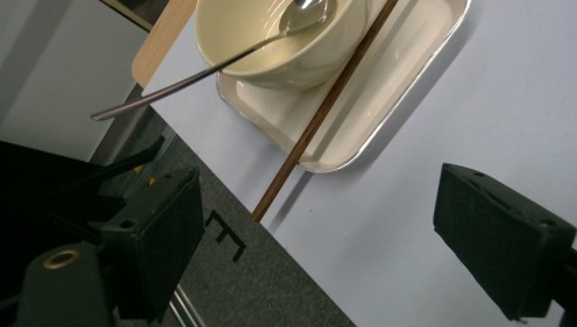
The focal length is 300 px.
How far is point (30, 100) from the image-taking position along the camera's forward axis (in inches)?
42.63

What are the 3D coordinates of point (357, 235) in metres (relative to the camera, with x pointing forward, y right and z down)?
(0.184, 0.043, 0.045)

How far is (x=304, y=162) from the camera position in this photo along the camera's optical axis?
0.195 m

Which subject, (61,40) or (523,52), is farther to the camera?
(61,40)

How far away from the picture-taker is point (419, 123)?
0.180 m

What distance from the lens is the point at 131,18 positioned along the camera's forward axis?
1164 millimetres

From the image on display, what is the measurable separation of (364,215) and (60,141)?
1459 millimetres

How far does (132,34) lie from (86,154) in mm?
586

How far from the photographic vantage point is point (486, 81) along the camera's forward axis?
0.168 m

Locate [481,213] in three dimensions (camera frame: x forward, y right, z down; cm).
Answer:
(7.5, 5.0, 1.3)

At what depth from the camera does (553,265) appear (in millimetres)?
60

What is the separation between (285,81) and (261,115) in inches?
2.68

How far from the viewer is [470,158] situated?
163mm

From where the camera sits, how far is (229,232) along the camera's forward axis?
1005mm

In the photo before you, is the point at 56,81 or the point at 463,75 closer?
the point at 463,75

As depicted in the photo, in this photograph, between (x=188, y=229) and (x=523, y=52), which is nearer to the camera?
(x=188, y=229)

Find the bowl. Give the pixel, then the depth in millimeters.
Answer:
(286, 41), 220 millimeters

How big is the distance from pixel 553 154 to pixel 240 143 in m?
0.199
